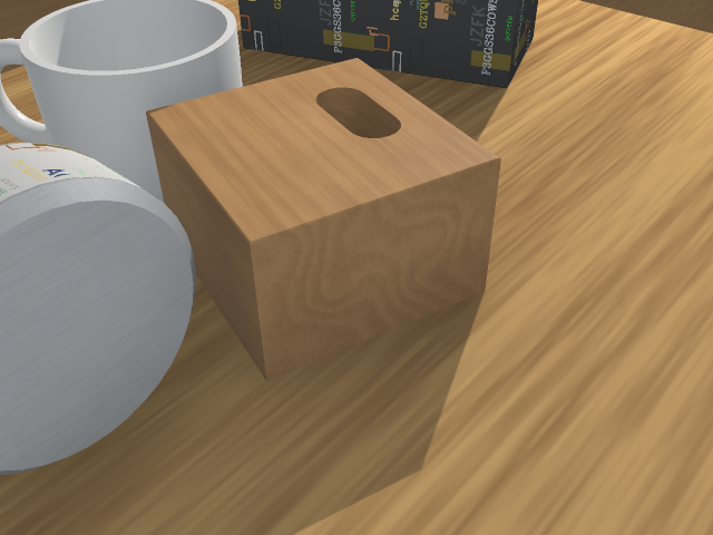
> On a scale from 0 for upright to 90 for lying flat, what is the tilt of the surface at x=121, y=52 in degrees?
approx. 2°
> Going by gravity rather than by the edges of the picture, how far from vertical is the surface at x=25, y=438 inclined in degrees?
approx. 0°
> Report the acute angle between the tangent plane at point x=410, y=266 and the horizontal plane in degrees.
approx. 90°
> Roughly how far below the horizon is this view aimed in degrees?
approx. 39°
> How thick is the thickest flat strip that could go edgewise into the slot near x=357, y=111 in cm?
approx. 1.8 cm
